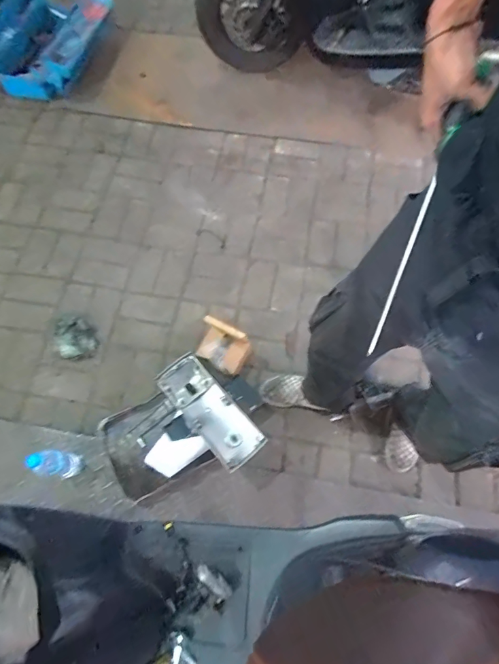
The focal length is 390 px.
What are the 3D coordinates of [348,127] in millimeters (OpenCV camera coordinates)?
(434, -896, 1726)

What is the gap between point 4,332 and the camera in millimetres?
1384

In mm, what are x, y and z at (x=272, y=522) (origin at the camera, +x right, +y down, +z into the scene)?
(69, 557, 1150)

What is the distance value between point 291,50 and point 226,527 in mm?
1981

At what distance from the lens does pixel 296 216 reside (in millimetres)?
1601

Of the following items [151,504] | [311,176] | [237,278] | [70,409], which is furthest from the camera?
[311,176]

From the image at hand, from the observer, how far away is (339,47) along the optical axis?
1529 millimetres

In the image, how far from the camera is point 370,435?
1252 mm

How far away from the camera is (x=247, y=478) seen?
1.208m

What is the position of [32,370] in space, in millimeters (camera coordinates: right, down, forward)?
(-732, 130, 1328)

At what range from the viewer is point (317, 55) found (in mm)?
1748

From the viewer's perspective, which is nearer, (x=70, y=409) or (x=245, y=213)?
(x=70, y=409)

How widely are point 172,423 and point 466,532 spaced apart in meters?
0.795

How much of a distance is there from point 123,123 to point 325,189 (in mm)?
957

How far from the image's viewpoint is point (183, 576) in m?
0.831

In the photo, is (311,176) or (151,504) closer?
(151,504)

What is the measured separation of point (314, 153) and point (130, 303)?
1008 millimetres

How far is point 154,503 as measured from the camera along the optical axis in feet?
3.781

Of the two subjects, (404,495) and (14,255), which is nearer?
(404,495)

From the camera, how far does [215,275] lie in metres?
1.485

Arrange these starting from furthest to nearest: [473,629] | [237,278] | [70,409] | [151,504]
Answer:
[237,278] → [70,409] → [151,504] → [473,629]

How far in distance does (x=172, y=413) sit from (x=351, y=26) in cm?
164.1

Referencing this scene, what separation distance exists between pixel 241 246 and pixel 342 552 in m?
1.105
